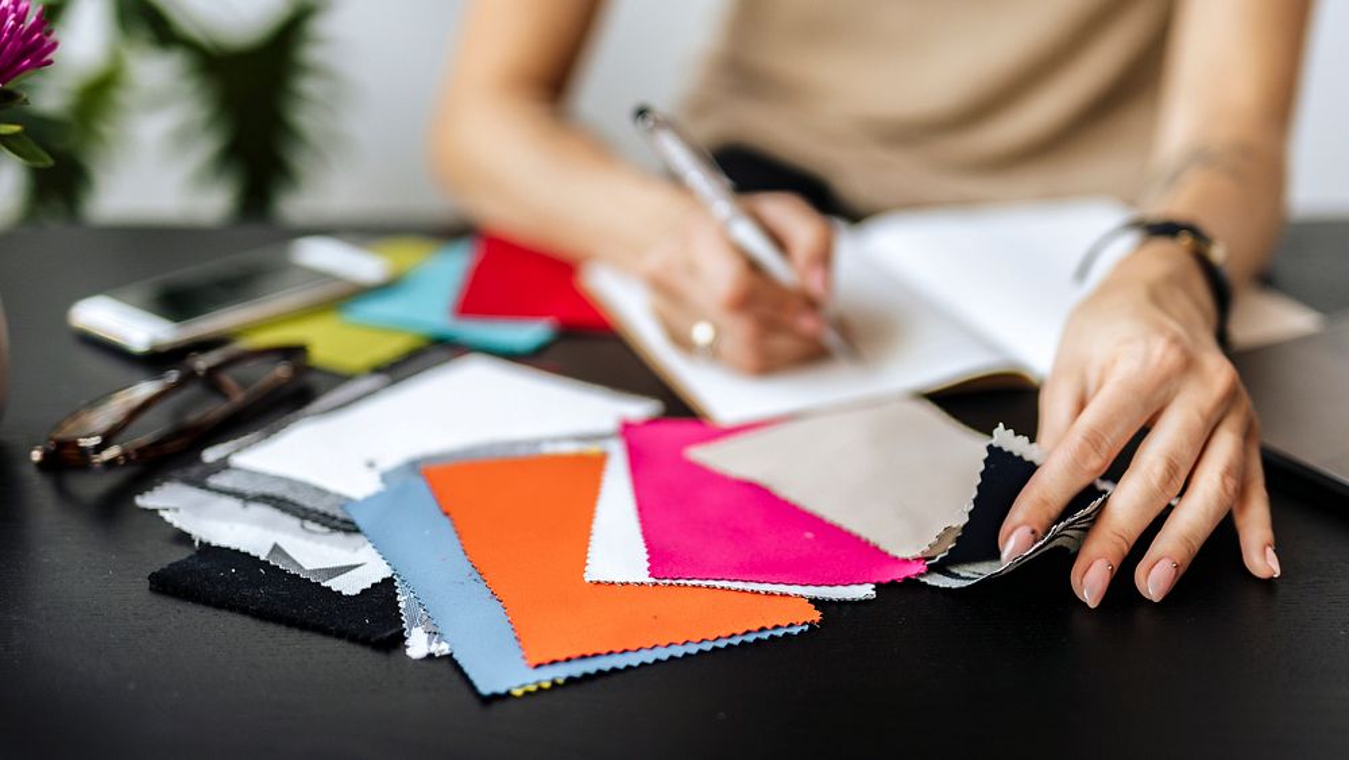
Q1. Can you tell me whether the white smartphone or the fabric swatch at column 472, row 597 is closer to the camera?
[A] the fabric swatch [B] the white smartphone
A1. [A]

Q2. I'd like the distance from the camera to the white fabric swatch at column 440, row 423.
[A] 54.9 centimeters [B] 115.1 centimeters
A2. [A]

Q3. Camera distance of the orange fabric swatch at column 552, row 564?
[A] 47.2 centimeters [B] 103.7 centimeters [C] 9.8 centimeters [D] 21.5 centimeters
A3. [A]

